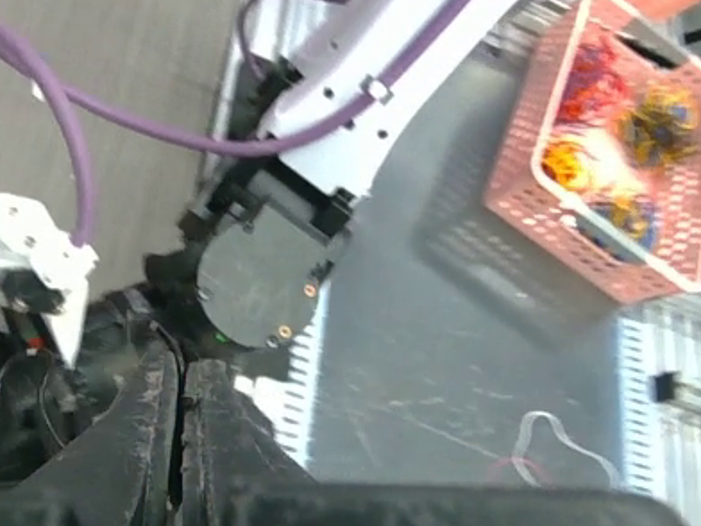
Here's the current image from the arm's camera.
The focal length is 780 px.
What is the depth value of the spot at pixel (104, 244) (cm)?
59.1 centimetres.
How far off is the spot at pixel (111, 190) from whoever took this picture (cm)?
61.1 centimetres.
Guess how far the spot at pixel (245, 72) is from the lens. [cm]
71.5 centimetres.
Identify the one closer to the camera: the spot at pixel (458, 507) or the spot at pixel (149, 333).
The spot at pixel (458, 507).
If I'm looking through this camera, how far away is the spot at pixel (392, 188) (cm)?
76.9 centimetres.
